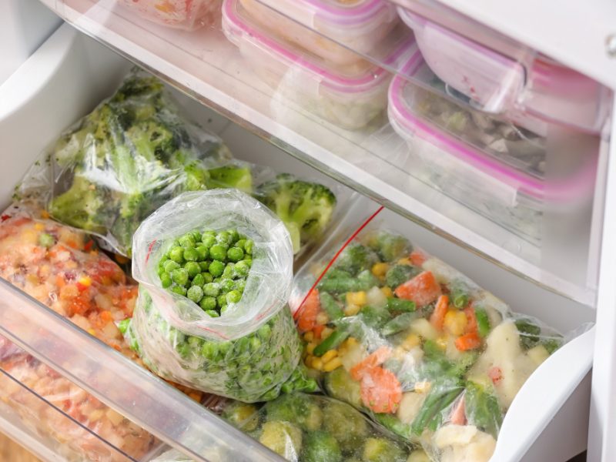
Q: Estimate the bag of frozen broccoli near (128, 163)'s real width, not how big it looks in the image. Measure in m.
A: 0.181
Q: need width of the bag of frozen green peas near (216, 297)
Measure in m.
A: 0.137
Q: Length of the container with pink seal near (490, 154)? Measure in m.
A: 0.153
